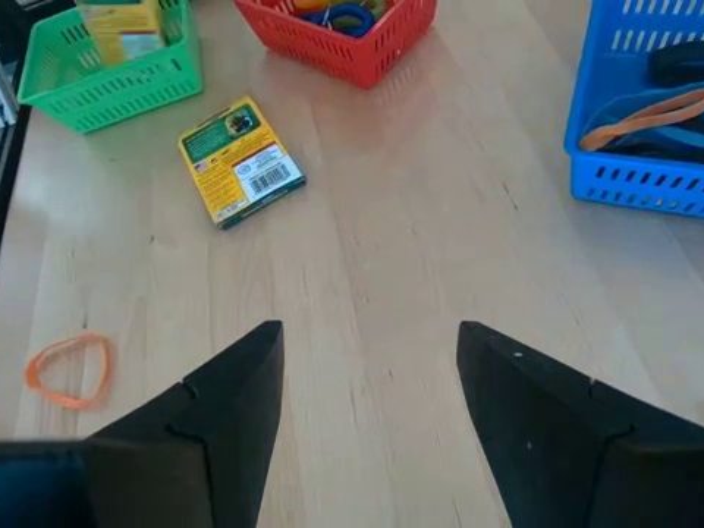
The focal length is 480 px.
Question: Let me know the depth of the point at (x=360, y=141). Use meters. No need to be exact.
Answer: Depth: 0.36 m.

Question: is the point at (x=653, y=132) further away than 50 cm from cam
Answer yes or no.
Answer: No.

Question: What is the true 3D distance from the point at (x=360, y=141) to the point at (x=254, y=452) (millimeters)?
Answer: Roughly 304 mm in a straight line.

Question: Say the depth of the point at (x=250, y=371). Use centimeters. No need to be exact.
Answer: 8 cm from the camera.

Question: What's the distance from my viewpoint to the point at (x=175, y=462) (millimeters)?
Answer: About 47 mm from the camera.

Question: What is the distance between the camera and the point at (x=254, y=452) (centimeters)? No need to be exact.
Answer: The depth is 8 cm.

